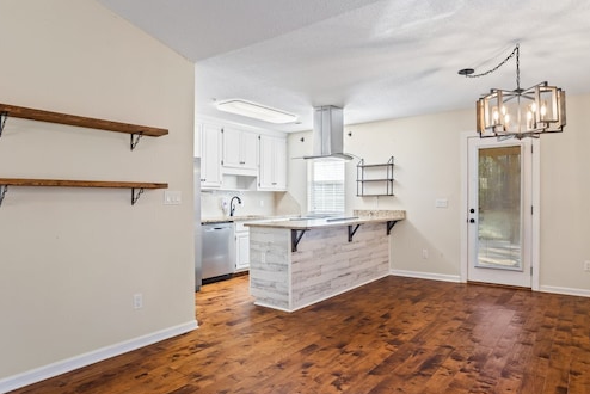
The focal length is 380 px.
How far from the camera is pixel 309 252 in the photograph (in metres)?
4.21

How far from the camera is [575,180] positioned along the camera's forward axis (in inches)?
170

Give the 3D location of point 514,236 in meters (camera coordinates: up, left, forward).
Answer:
(-0.52, -2.84, 4.73)

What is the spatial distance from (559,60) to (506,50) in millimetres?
616

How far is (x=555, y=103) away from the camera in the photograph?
2.54 m

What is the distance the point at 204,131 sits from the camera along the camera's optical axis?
5.59 meters

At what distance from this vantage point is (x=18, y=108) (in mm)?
2486

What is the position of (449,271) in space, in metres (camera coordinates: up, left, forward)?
(-1.05, -2.19, 5.21)

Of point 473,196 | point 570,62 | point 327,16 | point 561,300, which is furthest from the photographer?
point 473,196

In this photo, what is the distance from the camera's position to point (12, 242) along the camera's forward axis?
8.50 ft

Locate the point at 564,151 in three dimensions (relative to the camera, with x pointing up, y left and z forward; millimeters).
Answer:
(556, -3261, 4381)

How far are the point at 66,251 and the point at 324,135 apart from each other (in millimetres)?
3285

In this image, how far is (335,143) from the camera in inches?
201

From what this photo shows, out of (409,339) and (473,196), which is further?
(473,196)

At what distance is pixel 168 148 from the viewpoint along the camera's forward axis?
11.2 feet

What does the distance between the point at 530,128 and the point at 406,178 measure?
9.65 ft

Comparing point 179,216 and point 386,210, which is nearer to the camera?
point 179,216

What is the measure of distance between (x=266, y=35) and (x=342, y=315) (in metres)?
2.68

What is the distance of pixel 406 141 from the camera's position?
5.63 meters

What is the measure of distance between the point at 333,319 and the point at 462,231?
249 cm

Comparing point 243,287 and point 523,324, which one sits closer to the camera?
point 523,324

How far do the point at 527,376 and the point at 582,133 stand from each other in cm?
327

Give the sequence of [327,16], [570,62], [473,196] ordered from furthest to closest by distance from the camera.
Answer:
[473,196], [570,62], [327,16]
